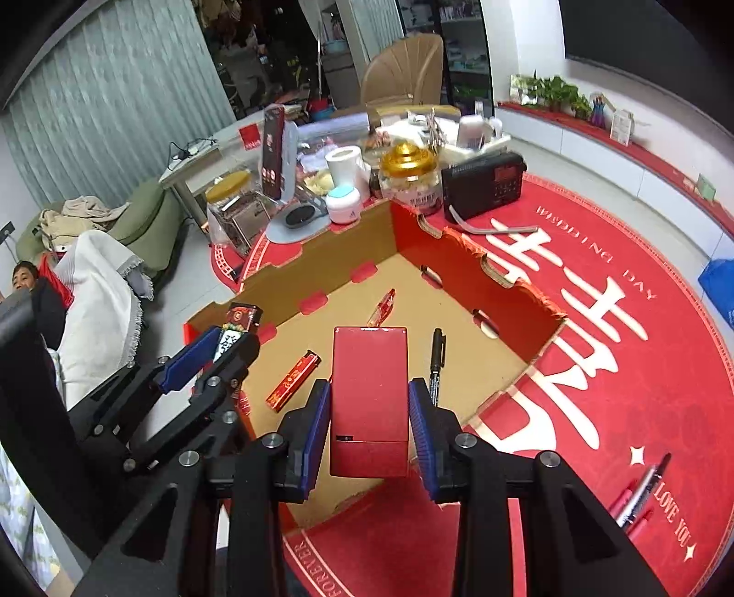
Compute the depth of the red box located at [369, 391] in camera coordinates. In millimeters, please. Use a full sentence. It may not be in the frame, in which case answer absent.
Answer: In camera coordinates, the red box located at [369, 391] has a depth of 119 mm.
Tell me: the spot at [285, 460] or the spot at [557, 321], which is nearer the camera? Use a full sentence.
Answer: Between the spot at [285, 460] and the spot at [557, 321], the one more in the foreground is the spot at [285, 460].
Verify: the spot at [496, 442] has smaller depth from the camera than the spot at [434, 257].
Answer: Yes.
Estimate the camera's range to the cardboard tray located at [320, 248]. In millimeters, please. Use a full sentence. It may not be in the frame, in which case answer absent.
Answer: Relative to the camera, the cardboard tray located at [320, 248] sits at a depth of 320 mm.
distance camera the cardboard box located at [482, 275]
In millimeters, please. Use a full sentence. It may not be in the frame, in which case answer absent.
Answer: The estimated depth of the cardboard box located at [482, 275] from the camera is 251 mm.
